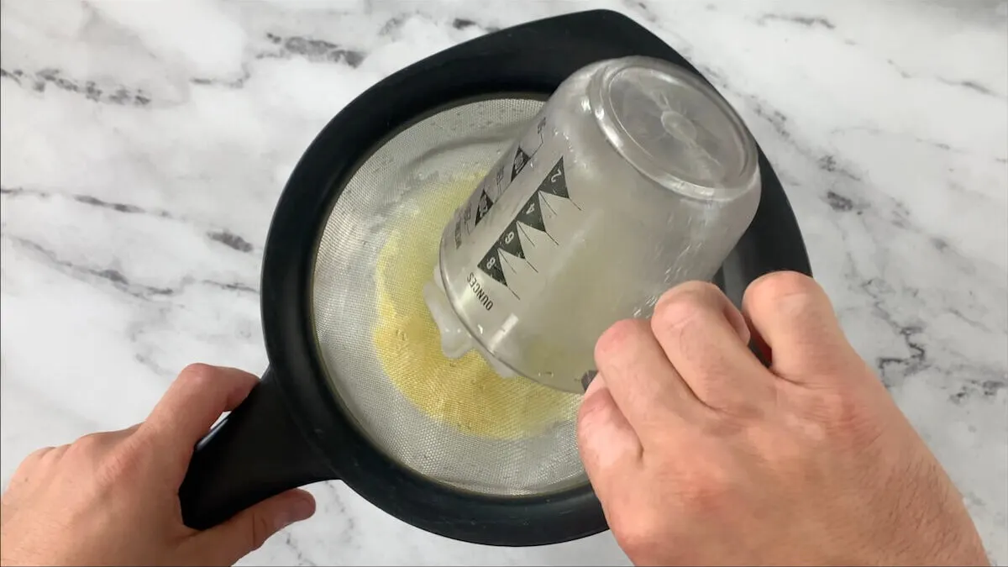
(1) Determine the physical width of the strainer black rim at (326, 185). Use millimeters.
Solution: I'd put it at 201 mm.
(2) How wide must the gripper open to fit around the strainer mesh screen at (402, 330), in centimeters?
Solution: About 15.1 cm across.
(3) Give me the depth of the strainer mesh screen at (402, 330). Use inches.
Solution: About 17.1 in.
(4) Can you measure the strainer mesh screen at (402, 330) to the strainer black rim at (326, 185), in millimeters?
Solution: About 74 mm.
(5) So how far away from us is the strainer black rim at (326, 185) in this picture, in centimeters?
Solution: That's 39.5 cm.
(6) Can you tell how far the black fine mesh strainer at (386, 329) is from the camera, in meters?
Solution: Close to 0.435 m.
